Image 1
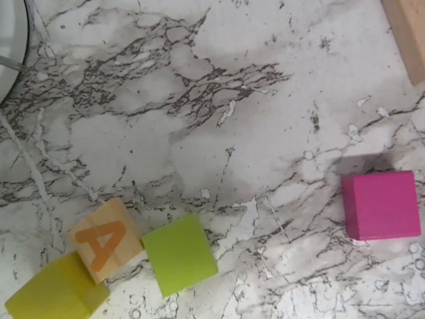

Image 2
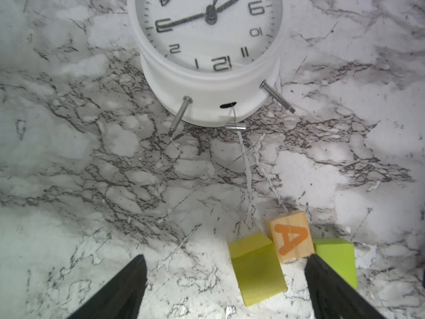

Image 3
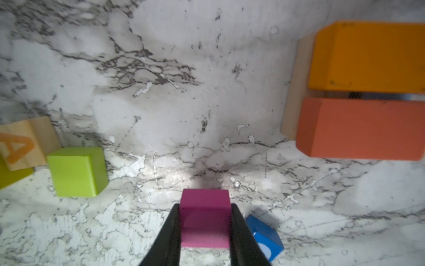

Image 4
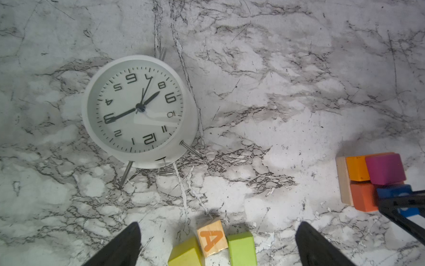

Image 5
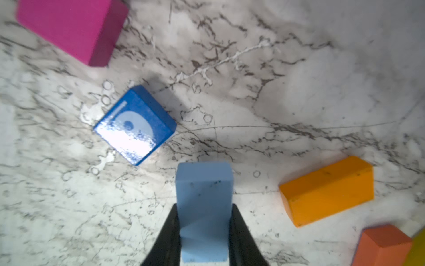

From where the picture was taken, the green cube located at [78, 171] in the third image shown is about 10 cm away.
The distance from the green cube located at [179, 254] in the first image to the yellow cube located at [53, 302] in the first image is 6 cm.
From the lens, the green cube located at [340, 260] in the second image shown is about 13 cm away.
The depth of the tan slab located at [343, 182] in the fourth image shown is 21 cm.
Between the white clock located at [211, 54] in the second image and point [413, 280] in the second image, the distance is 23 cm.
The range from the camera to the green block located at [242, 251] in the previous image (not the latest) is 18 cm.
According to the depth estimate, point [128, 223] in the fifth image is 12 cm from the camera.
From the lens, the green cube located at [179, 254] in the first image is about 16 cm away.
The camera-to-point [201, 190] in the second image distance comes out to 15 cm.
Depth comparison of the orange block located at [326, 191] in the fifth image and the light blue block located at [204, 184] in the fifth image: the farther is the orange block.
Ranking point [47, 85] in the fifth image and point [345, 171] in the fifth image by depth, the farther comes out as point [345, 171] in the fifth image.
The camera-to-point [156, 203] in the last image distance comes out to 11 cm.
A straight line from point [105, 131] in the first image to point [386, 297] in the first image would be 17 cm long.
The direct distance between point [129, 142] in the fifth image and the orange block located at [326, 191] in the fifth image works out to 13 cm.
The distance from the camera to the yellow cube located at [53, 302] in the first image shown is 15 cm.
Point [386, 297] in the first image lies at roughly 18 cm from the camera.
